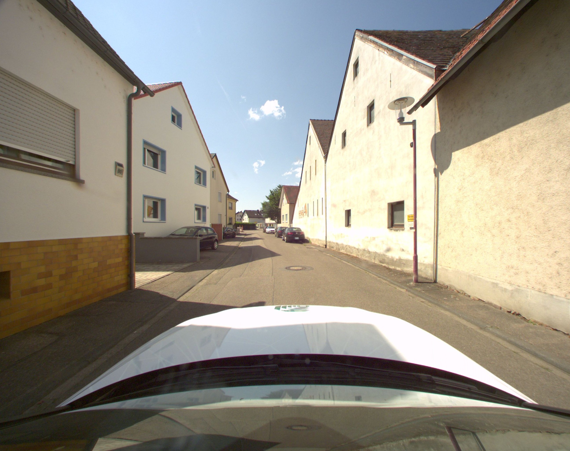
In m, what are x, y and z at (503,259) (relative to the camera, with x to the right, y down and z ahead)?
(3.92, 0.63, 3.91)

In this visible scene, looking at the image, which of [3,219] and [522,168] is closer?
[3,219]

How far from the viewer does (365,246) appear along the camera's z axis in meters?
9.42

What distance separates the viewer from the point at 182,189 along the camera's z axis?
560 inches

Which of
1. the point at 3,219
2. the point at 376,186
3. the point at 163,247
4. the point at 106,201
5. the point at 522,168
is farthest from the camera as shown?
the point at 163,247

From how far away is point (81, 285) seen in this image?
12.8ft

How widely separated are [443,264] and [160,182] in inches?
533

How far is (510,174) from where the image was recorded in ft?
12.4

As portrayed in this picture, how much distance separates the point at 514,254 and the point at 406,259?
317 cm

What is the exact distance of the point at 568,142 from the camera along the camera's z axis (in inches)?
118

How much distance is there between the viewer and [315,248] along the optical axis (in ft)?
48.6

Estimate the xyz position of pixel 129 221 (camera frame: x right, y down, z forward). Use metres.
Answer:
(-3.77, -0.06, 5.05)

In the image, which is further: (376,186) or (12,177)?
(376,186)

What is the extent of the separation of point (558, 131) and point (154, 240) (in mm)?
11496

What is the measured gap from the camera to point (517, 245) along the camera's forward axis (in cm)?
367

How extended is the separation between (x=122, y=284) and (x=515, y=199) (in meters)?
8.06

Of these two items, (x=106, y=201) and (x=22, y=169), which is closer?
(x=22, y=169)

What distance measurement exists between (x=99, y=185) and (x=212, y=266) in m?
4.80

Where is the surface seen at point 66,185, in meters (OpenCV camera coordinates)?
(-3.85, -0.67, 3.69)

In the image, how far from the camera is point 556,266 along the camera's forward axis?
3113 mm

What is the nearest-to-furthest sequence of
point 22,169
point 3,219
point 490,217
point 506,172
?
point 3,219
point 22,169
point 506,172
point 490,217

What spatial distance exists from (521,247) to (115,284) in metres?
7.85

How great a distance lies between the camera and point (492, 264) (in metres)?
4.10
